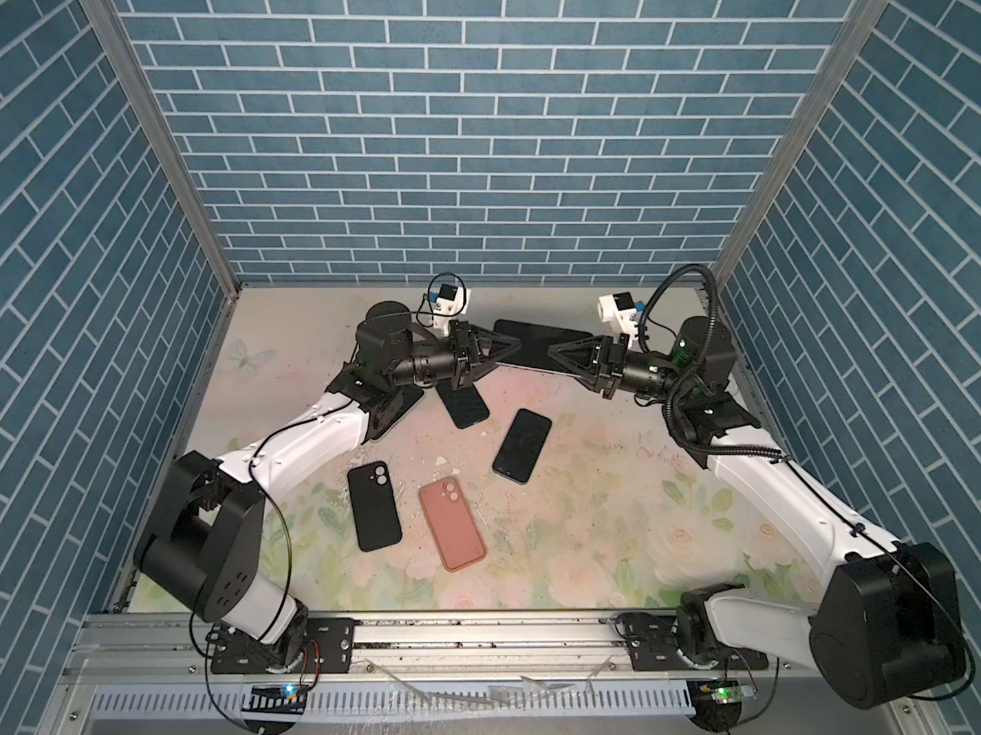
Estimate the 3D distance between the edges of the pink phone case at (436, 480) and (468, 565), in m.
0.151
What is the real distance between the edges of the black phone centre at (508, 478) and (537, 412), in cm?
14.9
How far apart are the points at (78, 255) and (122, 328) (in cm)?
14.8
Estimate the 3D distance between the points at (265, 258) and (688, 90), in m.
0.960
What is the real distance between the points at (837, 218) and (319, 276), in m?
1.071
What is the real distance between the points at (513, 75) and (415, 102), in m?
0.181
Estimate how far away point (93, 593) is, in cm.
79.8
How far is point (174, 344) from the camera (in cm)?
102.6
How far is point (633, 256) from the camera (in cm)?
120.9
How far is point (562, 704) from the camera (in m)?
0.713
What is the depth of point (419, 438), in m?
0.971
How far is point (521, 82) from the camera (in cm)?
89.5
